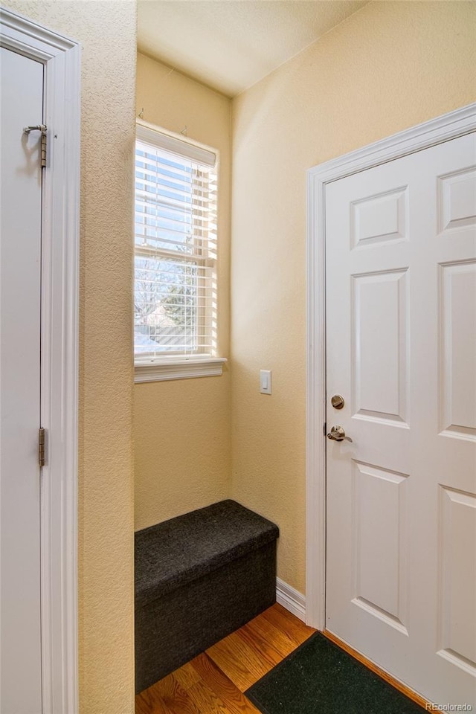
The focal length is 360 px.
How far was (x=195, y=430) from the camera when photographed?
2.05 metres

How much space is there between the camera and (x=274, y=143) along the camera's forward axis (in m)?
1.88

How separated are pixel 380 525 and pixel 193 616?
0.89 m

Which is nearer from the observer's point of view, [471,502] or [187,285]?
[471,502]

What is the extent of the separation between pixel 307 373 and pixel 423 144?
1.01m

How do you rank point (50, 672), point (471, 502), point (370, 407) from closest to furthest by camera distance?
point (50, 672), point (471, 502), point (370, 407)

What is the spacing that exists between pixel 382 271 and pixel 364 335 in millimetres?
273

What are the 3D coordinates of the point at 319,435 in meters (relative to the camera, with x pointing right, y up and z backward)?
(0.38, -0.37, -1.68)

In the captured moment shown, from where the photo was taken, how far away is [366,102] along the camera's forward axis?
1.49 metres

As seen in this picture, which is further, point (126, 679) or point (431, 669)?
point (431, 669)

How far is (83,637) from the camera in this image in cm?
101

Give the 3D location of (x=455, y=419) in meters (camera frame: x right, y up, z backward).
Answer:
(0.78, -0.22, -1.29)

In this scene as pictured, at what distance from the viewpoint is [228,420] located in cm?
220

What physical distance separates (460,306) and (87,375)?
125 centimetres

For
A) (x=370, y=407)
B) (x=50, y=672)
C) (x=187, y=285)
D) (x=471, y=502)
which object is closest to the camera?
(x=50, y=672)

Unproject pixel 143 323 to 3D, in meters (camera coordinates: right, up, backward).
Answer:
(-0.49, 0.17, -1.86)

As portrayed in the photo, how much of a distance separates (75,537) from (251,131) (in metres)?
2.11

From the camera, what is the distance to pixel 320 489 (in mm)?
1679

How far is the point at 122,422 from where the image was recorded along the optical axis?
1082 millimetres

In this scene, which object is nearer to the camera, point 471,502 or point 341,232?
point 471,502

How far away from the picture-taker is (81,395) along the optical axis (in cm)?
101

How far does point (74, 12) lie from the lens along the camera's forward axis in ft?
3.20

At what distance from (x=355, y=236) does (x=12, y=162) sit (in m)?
1.25
